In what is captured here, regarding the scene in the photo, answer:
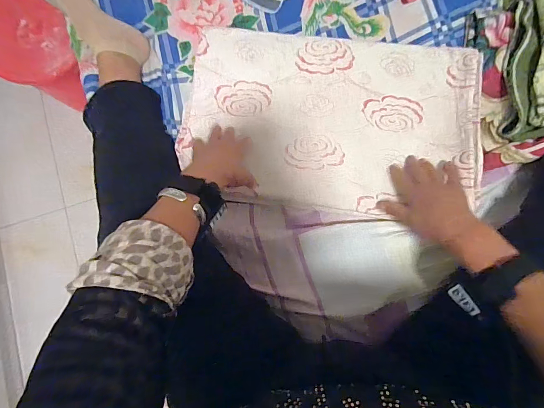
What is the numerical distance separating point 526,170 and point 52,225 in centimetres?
130.1

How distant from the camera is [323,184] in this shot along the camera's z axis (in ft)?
1.680

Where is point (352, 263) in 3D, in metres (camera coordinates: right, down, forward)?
(0.129, 0.096, 0.505)

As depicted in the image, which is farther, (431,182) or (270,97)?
(270,97)

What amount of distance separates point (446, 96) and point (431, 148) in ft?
0.327

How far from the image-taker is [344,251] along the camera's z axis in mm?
507

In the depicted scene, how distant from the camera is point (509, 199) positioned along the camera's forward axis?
0.491 metres

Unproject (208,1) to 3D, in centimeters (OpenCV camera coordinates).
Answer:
(-11.9, -38.2, 59.4)

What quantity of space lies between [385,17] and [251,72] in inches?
10.49

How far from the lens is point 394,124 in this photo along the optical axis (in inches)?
20.90

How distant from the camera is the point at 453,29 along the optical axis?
1.862ft

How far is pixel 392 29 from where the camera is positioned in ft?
1.883

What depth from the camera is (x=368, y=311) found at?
49.7 cm

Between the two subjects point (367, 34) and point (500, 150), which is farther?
point (367, 34)

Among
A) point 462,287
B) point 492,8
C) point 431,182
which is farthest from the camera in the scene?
point 492,8

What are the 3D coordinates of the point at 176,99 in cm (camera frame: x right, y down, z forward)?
(-17.4, -19.1, 57.7)

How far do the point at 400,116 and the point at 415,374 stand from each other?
401mm

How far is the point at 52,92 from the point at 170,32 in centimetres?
59.9

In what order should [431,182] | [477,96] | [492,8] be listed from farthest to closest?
[492,8], [477,96], [431,182]

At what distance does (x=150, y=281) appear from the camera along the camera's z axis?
276 millimetres

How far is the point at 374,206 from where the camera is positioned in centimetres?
49.7

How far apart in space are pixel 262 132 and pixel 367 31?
0.277 metres
